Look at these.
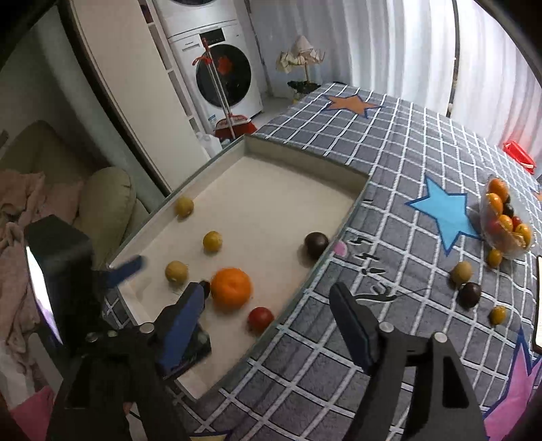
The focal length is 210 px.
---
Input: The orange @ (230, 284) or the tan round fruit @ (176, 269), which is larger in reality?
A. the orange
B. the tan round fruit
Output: A. the orange
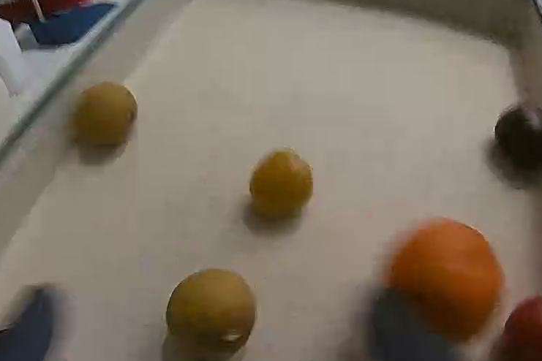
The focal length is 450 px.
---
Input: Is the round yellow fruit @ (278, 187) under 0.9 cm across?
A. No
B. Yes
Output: A. No
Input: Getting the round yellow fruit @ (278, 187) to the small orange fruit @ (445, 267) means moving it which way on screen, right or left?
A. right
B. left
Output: A. right
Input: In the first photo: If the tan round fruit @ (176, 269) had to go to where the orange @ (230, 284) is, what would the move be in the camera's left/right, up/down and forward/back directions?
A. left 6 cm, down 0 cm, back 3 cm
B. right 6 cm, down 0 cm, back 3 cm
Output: B. right 6 cm, down 0 cm, back 3 cm
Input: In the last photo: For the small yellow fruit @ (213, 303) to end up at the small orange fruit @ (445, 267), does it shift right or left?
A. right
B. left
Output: A. right
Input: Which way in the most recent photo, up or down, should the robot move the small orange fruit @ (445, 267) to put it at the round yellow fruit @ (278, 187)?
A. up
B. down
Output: A. up
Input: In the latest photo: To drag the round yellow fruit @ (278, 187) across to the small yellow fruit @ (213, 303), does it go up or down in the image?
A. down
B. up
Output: A. down
